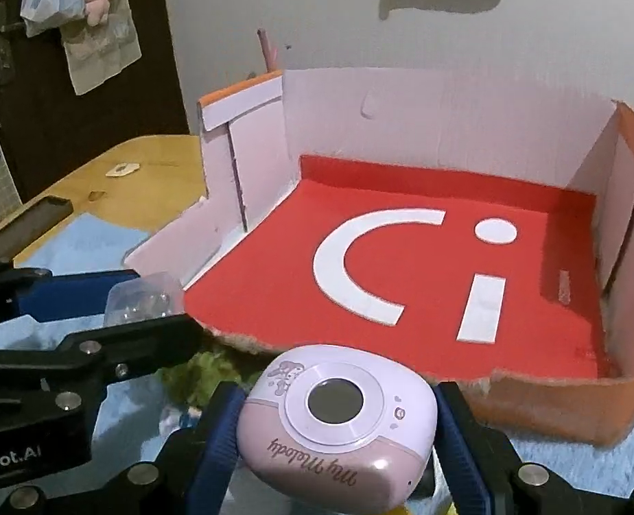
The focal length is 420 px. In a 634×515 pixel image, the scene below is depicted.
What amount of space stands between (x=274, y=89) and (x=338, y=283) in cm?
18.4

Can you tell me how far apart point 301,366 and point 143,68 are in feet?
5.85

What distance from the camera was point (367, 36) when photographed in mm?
1326

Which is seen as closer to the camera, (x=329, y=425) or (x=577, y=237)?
(x=329, y=425)

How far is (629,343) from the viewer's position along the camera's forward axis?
16.9 centimetres

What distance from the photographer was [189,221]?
28.2 centimetres

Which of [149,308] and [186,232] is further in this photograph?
[186,232]

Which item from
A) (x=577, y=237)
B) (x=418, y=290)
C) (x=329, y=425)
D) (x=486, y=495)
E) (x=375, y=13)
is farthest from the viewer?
(x=375, y=13)

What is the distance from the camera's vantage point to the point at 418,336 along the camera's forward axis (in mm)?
224

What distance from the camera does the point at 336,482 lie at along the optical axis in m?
0.09

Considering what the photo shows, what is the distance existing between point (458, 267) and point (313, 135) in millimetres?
180

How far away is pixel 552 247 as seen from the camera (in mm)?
279

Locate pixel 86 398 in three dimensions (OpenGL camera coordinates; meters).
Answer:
(-0.058, -0.034, -0.091)

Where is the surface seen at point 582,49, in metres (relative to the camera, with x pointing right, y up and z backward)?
(0.810, 0.668, -1.021)

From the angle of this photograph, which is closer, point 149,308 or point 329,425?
point 329,425

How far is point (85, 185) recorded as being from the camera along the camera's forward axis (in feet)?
1.71

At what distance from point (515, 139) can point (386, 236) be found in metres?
0.13

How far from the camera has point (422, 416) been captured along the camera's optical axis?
97mm

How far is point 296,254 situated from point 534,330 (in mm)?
169

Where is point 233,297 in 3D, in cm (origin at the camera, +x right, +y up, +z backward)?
(-5.3, -2.5, -26.7)

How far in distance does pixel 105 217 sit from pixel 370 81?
0.31 meters

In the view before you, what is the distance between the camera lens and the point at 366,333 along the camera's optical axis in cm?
23.0

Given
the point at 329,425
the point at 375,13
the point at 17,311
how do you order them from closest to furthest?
the point at 329,425, the point at 17,311, the point at 375,13
